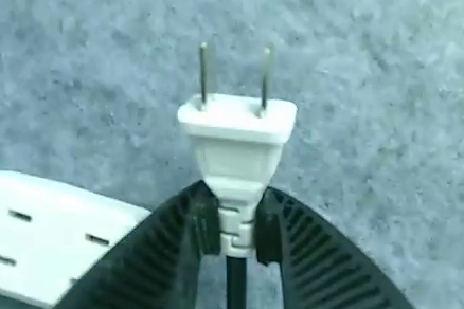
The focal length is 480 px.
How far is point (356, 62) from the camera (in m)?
0.160
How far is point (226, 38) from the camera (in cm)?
15.7
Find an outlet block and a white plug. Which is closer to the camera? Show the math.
Outlet block: at (30, 238), depth: about 14.5 cm
White plug: at (236, 137), depth: about 11.4 cm
Depths: 11.4 < 14.5
Answer: white plug
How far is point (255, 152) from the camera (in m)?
0.117
